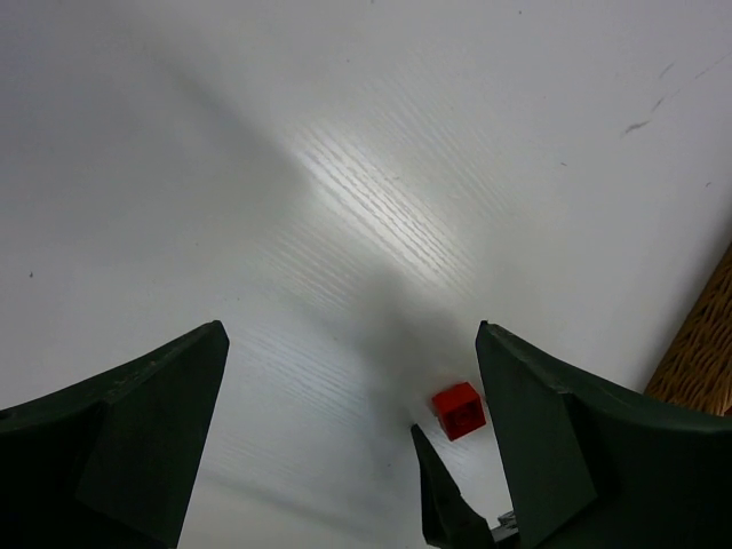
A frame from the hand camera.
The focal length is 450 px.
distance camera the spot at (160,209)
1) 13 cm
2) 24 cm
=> 2
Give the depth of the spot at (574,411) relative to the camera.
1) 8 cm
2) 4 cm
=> 1
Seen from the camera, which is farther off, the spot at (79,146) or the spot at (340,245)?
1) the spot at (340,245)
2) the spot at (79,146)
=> 1
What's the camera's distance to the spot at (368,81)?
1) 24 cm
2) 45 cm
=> 1
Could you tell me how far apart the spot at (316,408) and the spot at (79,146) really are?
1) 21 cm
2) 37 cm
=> 1
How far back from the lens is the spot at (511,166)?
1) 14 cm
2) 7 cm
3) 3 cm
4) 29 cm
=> 4
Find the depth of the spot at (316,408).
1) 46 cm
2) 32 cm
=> 2
